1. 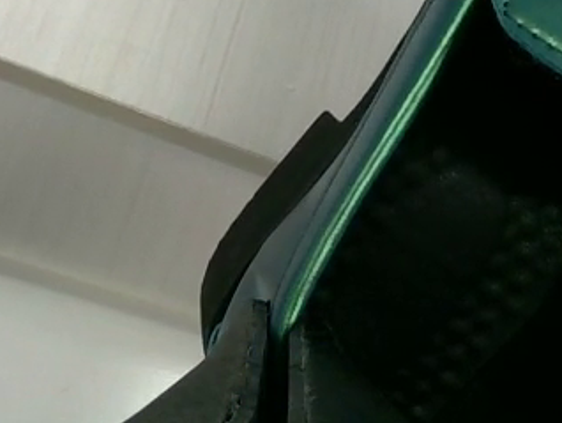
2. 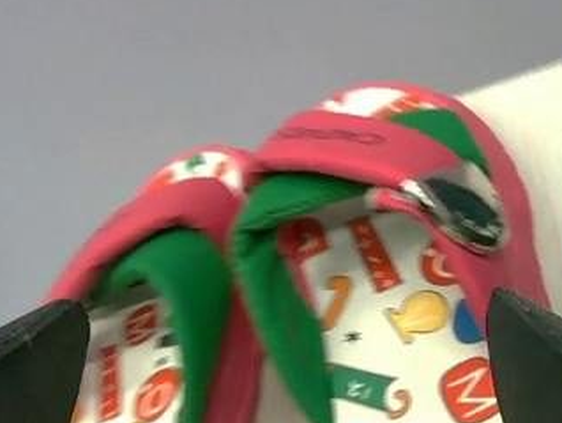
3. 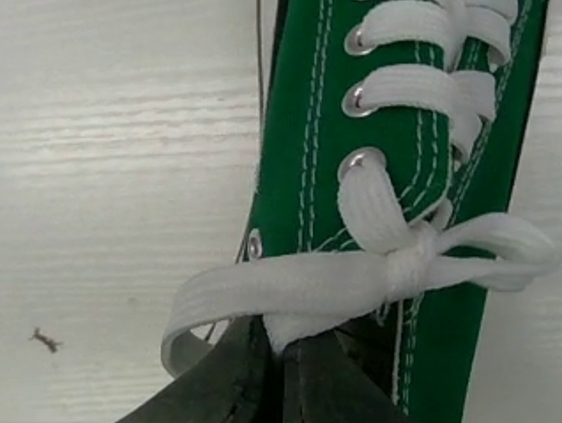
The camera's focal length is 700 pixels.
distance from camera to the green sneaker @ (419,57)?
0.166 m
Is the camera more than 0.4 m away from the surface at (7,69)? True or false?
false
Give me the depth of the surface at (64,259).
0.275 m
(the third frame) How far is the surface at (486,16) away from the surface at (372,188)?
0.064 m
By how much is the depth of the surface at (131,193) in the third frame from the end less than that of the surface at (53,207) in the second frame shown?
0.142 m
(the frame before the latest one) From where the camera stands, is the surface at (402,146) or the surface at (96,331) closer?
the surface at (402,146)
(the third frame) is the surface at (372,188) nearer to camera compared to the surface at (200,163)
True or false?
true
